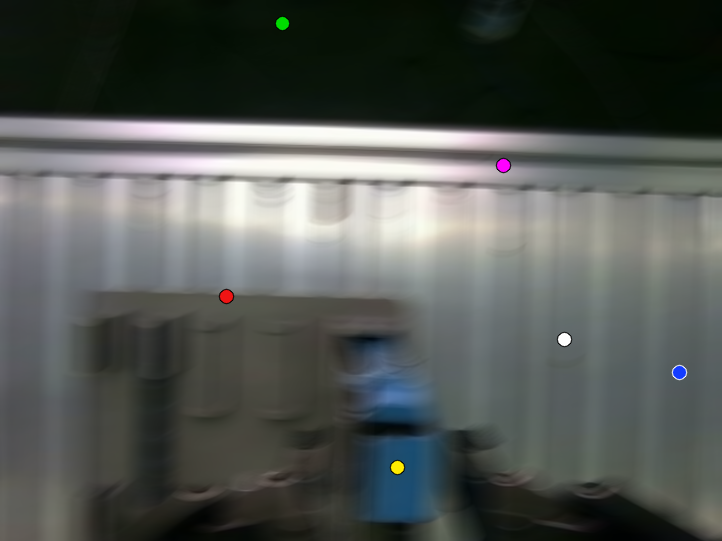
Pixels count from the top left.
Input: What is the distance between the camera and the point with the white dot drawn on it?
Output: I'd say 300 mm.
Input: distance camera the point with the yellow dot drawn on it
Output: The point with the yellow dot drawn on it sits about 136 mm away.
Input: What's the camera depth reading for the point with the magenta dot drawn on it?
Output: 295 mm.
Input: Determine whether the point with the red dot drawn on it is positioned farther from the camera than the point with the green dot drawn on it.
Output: No
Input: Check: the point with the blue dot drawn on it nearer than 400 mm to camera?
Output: Yes
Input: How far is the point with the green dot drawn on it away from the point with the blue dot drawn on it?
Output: Looks like 1134 mm.
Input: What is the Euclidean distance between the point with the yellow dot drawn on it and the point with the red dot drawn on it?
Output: Best guess: 183 mm.
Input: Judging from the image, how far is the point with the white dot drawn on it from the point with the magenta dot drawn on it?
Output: The distance is about 124 mm.
